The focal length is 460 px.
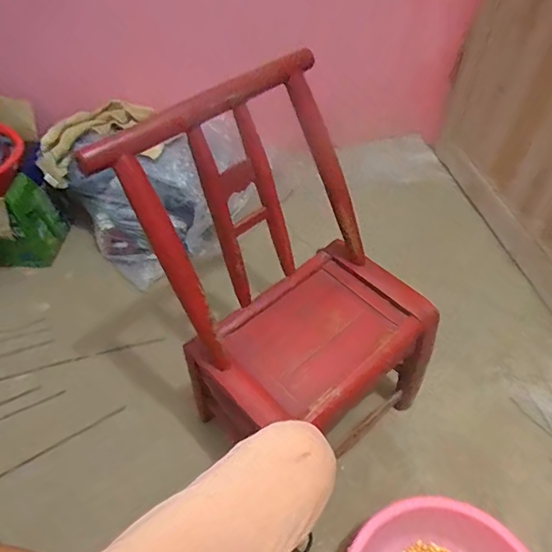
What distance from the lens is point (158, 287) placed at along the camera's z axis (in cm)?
114.3

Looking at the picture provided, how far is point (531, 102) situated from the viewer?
1157 mm

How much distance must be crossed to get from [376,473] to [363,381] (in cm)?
27.0

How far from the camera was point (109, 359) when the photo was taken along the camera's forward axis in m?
1.039

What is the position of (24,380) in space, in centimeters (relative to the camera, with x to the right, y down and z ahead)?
(-55.6, 23.0, 102.6)

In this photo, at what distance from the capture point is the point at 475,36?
1297 millimetres

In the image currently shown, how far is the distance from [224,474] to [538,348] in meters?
0.881

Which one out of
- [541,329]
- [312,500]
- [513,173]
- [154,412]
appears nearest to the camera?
[312,500]

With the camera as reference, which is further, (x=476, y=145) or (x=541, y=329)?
(x=476, y=145)

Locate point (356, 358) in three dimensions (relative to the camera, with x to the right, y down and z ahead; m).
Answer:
(0.133, 0.136, 0.767)

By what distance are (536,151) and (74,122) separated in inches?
45.31

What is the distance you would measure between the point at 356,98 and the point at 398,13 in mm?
238

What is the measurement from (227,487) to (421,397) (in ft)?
2.312

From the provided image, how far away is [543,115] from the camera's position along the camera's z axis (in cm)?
112.3

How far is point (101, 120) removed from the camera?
1.132 m

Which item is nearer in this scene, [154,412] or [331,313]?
[331,313]

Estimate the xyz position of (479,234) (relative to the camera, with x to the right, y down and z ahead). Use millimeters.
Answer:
(596, -121, 1359)

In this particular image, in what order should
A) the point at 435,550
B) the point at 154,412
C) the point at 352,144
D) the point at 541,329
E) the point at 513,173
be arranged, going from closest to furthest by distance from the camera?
the point at 435,550, the point at 154,412, the point at 541,329, the point at 513,173, the point at 352,144

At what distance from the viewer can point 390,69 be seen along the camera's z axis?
140.2 centimetres

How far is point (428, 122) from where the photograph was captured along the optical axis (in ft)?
5.430

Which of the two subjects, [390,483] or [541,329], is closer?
[390,483]

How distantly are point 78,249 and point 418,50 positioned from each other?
1.168 m

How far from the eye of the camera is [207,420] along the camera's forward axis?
98.9 cm
